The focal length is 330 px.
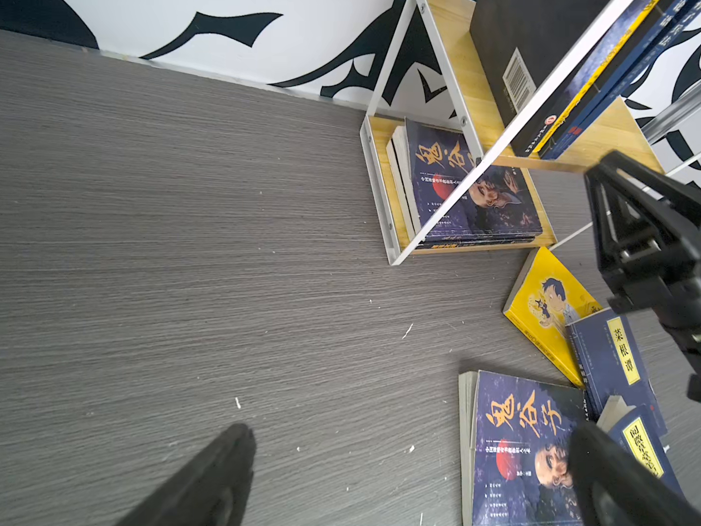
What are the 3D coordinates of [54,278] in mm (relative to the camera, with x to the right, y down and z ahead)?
(-243, 11, 328)

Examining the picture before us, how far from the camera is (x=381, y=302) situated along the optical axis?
0.400m

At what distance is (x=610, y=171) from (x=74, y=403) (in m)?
0.441

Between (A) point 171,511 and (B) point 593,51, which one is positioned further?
(B) point 593,51

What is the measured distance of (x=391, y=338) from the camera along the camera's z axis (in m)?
0.387

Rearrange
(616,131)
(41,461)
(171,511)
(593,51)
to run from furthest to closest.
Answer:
(616,131), (41,461), (593,51), (171,511)

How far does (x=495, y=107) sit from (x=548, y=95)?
0.282 ft

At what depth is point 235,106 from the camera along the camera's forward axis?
1.477ft

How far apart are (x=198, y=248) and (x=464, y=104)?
28.9 centimetres

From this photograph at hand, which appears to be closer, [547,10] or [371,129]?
[547,10]

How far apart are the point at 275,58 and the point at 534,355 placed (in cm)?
53.4

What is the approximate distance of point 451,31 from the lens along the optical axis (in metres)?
0.294

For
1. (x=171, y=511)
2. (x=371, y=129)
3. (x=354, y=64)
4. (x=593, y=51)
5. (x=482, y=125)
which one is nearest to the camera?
(x=171, y=511)

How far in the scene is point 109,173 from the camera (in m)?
0.375

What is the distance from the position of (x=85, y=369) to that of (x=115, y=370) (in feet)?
0.064

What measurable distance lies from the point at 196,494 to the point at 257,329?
0.281 m

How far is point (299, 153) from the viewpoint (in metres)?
0.451

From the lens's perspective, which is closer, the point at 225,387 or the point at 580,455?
the point at 580,455

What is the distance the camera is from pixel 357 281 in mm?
402

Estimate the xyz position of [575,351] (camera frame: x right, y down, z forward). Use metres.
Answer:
(0.321, 0.118, 0.423)

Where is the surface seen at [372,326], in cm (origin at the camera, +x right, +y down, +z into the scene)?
(3.0, 6.9, 38.6)

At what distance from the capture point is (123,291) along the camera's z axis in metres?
0.336

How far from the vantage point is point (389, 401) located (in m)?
0.358
